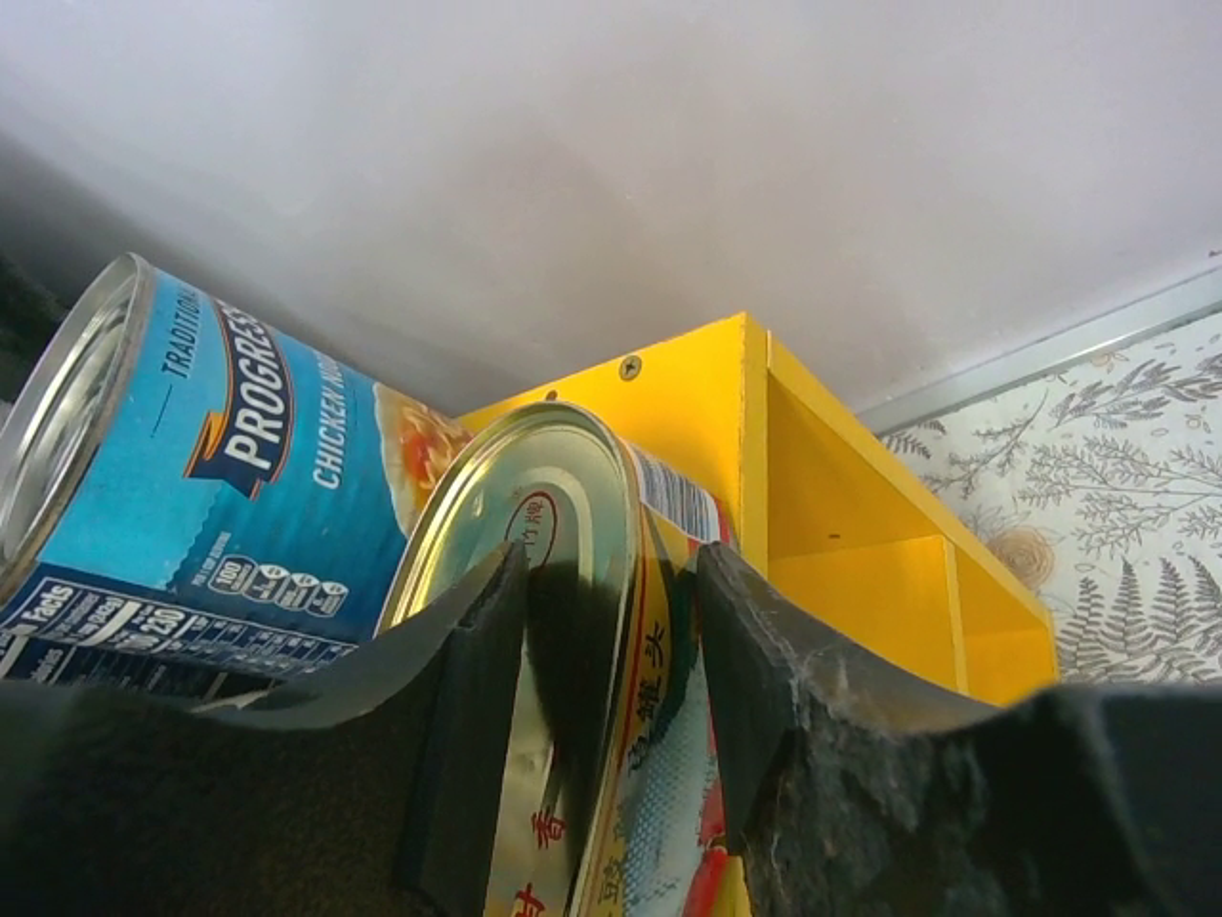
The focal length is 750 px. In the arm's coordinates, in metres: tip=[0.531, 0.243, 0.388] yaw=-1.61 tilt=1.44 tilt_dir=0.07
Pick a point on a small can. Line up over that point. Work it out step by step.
Small can: at (214, 488)
Where the gripper would land: (614, 560)
Offset right in the image ≈ -0.051 m
Offset up in the image ≈ 0.009 m
Image right, in the arm's axes = (cos(yaw), sin(yaw)) = (cos(-1.61), sin(-1.61)) = (-0.039, -0.999)
Image up, in the arm's axes = (-sin(yaw), cos(yaw)) = (0.999, -0.039)
Move = offset right * image right + offset up * image up = -0.051 * (-0.039, -0.999) + 0.009 * (0.999, -0.039) = (0.011, 0.051) m
Target = tip + move = (0.531, 0.243) + (0.011, 0.051) = (0.542, 0.294) m
Length of the move = sqrt(0.011^2 + 0.051^2) = 0.052 m
Lined up to begin with (within 0.02 m)? 0.052 >= 0.02, so no
